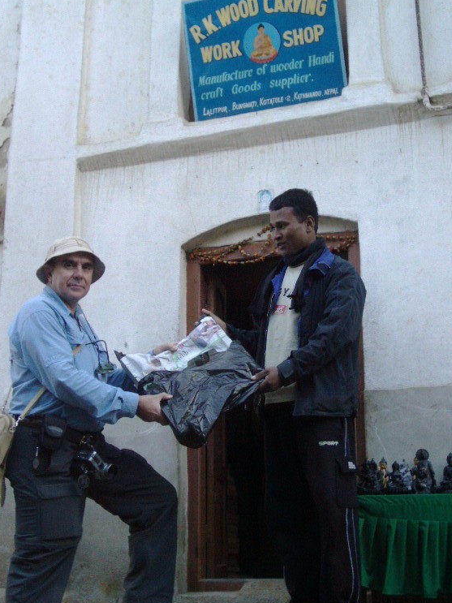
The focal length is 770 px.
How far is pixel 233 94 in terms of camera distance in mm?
5982

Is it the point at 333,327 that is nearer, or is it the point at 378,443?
the point at 333,327

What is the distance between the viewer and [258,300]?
174 inches

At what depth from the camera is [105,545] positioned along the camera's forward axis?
528cm

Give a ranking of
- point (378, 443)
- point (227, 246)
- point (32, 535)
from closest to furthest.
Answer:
point (32, 535)
point (378, 443)
point (227, 246)

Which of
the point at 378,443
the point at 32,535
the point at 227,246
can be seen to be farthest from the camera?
the point at 227,246

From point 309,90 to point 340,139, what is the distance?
556 mm

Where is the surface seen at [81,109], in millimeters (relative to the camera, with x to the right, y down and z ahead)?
(-1175, -1558, 6249)

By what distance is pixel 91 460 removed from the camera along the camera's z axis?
3.71 m

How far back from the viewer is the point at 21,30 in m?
6.56

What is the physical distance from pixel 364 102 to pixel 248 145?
91 cm

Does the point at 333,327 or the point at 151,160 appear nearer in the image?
the point at 333,327

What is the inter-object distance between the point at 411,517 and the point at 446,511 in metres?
0.18

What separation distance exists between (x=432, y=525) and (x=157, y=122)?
362 centimetres

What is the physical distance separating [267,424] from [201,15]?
345 centimetres

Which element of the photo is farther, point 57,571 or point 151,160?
point 151,160

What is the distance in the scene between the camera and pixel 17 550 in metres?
3.53

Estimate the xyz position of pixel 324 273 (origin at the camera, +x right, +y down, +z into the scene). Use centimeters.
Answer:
(52, -15, 407)

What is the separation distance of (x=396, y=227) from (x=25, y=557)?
310cm

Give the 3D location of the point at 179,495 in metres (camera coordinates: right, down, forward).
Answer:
(-0.32, 1.32, 5.24)

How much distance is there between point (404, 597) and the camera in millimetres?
4383

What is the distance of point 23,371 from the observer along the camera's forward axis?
380 cm

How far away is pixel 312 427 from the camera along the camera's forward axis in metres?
3.83
